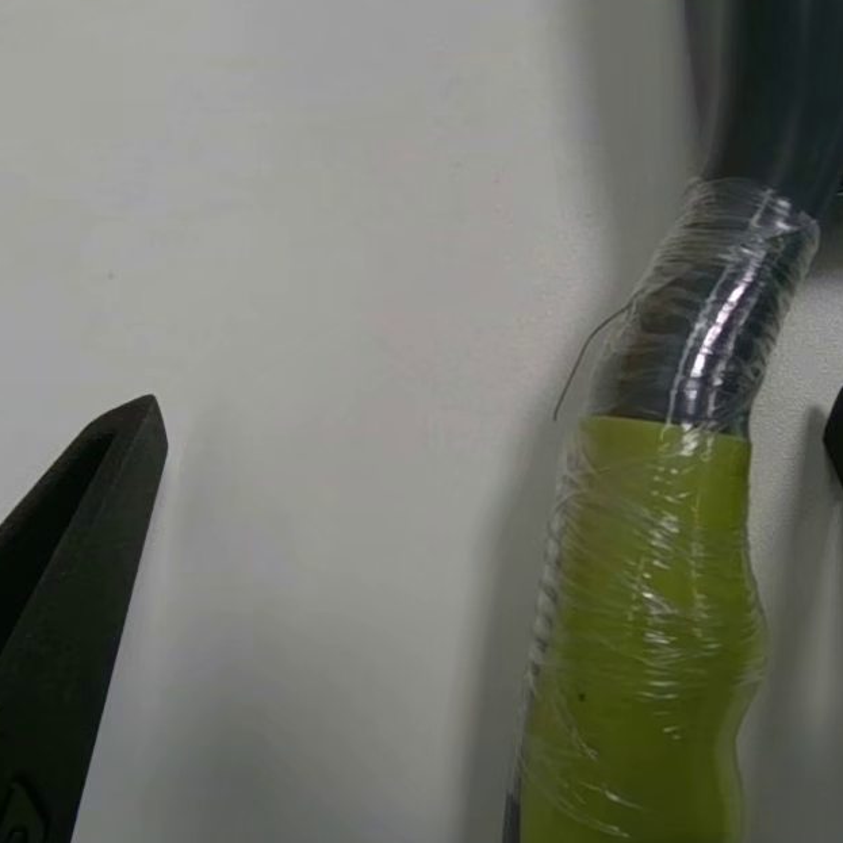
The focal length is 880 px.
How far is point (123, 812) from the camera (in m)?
0.132
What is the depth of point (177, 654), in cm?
13.2
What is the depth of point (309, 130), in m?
0.134
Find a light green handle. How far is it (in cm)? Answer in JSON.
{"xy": [651, 661], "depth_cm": 9.8}
